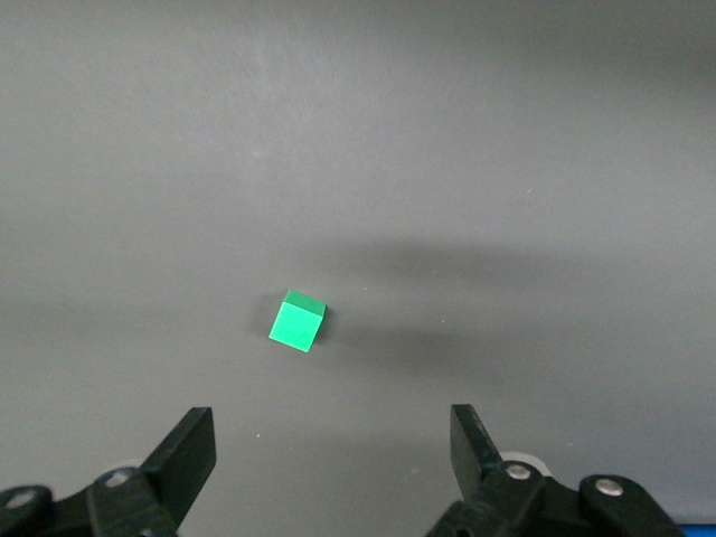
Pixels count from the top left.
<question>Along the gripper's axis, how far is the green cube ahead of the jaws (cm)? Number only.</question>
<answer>19.4</answer>
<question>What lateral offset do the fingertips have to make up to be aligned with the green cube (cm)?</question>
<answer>left 4.3</answer>
